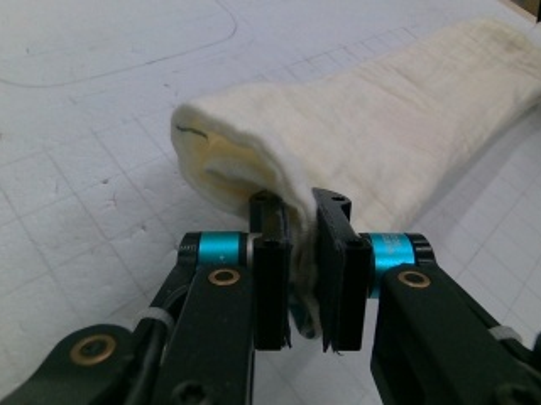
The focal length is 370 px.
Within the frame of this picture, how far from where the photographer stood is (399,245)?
8.2 centimetres

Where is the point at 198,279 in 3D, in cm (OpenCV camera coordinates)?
(-1.4, 1.5, 6.9)

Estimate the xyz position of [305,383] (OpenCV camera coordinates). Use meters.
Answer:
(0.011, 0.060, 0.120)

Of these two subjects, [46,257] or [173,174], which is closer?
[46,257]

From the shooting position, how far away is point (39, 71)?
6.46 inches

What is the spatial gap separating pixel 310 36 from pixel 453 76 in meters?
0.095

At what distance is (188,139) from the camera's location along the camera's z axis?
116 mm

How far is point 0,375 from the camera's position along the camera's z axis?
9.9cm

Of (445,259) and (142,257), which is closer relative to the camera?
(142,257)

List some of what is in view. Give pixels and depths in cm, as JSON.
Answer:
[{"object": "folded cloth", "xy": [376, 134], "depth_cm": 17.2}]

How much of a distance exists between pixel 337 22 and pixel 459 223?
17.2 cm

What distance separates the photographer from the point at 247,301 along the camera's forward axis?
6.4cm

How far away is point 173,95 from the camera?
179 mm

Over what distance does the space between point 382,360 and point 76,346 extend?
5.7 centimetres

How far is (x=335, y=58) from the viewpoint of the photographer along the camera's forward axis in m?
0.240

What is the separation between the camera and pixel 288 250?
0.081m

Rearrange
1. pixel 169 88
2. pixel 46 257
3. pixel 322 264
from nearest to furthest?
pixel 322 264 < pixel 46 257 < pixel 169 88

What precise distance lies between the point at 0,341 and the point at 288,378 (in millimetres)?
87
